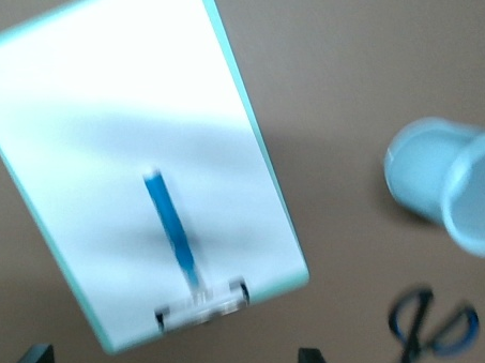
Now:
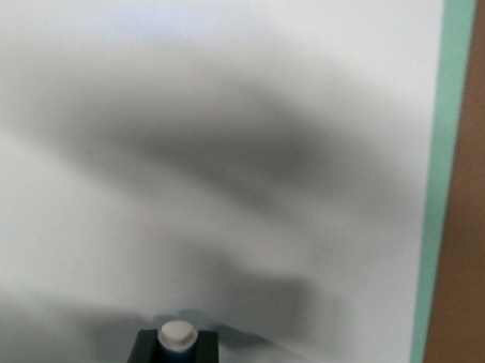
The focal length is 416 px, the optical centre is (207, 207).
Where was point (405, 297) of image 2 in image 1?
[239, 107]
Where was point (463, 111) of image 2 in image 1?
[223, 19]
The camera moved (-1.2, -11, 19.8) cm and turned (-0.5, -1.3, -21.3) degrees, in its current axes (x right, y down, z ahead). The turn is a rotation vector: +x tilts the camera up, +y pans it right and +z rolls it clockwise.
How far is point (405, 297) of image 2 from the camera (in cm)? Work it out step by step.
In image 1: (239, 107)
Lens distortion: small
Corrected for the turn = (239, 107) rotated by (0.5, 1.3, 21.3) degrees = (283, 123)
Disparity in y = 123 - 297 = -174 px
Pixels from centre = 123 - 207 = -84 px
Depth = (focal length × move down - pixels from centre × move ahead) / disparity = (416 × (-11) - (-84) × 19.8) / (-174) = (-4576 - (-1663.2)) / (-174) = -2912.8 / (-174) = 16.7 cm
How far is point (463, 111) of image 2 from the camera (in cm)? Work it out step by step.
In image 1: (223, 19)
Lens distortion: small
Corrected for the turn = (223, 19) rotated by (0.5, 1.3, 21.3) degrees = (301, 35)
Disparity in x = 301 - 463 = -162 px
Pixels from centre = 301 - 207 = 94 px
Depth = (focal length × move right - pixels from centre × move ahead) / disparity = (416 × (-1.2) - 94 × 19.8) / (-162) = (-499.2 - 1861.2) / (-162) = -2360.4 / (-162) = 14.6 cm
